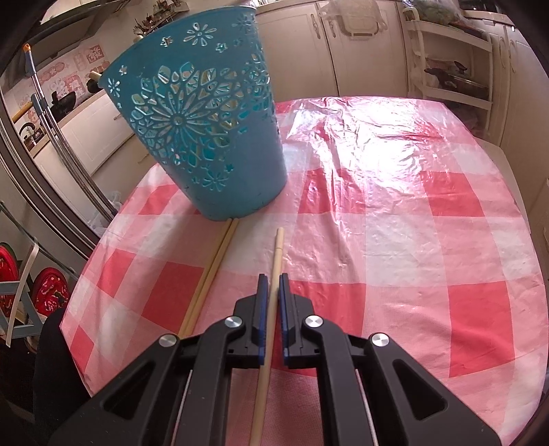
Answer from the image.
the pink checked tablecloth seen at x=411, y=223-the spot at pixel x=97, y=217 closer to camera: the pink checked tablecloth seen at x=411, y=223
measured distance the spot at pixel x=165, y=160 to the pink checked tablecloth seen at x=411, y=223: 18 centimeters
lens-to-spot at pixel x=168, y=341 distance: 6 centimeters
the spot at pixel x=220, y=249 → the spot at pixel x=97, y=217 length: 91 centimeters
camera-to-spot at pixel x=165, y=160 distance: 13 centimeters
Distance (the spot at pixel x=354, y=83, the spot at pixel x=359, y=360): 112 centimeters
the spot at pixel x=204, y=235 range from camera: 18 centimeters
